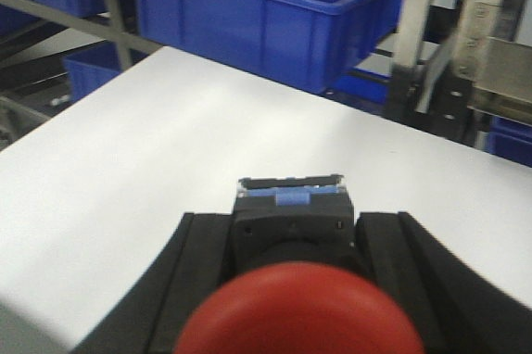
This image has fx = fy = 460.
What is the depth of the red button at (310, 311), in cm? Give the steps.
True span ≈ 3.4 cm
Edges: (195, 311), (403, 311)
Span in pixels = 403 - 195 = 208 px
Depth = focal length · true span / span in pixels = 460 · 3.4 / 208 = 7.5 cm
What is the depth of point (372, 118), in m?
0.726
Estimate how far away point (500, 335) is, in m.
0.069
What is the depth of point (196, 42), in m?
0.933
